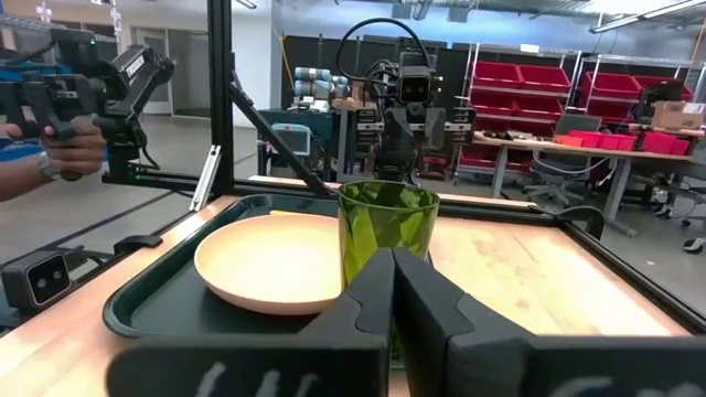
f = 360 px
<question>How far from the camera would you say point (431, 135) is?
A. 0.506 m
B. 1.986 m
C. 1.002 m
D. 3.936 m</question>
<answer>A</answer>
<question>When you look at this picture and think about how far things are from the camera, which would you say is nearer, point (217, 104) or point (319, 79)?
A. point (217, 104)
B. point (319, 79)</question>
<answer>A</answer>
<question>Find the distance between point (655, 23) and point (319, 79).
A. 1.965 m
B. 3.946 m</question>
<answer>B</answer>
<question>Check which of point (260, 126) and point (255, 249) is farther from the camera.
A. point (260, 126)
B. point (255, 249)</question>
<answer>A</answer>
